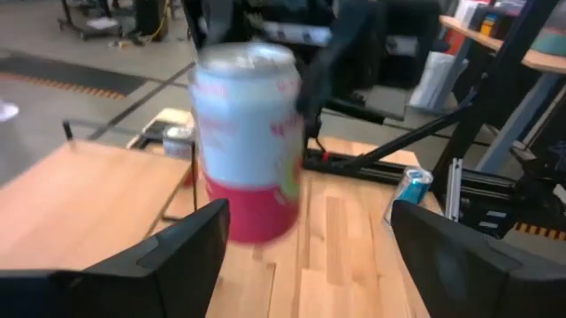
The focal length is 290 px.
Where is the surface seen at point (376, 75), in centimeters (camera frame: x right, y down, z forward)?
(6.1, -5.8, 19.1)

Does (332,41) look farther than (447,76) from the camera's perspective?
No

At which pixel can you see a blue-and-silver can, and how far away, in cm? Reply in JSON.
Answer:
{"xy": [411, 186], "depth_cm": 52.8}

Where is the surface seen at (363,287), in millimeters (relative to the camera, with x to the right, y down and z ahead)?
(130, 210, 477)

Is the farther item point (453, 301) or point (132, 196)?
point (132, 196)

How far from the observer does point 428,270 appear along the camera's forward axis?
0.084m

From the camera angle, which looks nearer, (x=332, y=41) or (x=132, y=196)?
(x=332, y=41)

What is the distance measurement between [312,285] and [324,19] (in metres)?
0.404

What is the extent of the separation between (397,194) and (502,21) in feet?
8.239

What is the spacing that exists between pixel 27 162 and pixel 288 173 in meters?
2.293

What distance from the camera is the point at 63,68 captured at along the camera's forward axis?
9.567ft

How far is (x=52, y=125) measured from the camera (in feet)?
6.981

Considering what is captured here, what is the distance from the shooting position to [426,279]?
0.280 feet

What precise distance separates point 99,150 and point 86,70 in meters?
3.238

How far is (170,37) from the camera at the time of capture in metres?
4.222

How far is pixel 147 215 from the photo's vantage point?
1.151 feet

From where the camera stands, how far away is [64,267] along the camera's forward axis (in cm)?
28.3

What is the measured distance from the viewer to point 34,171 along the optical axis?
38.2cm
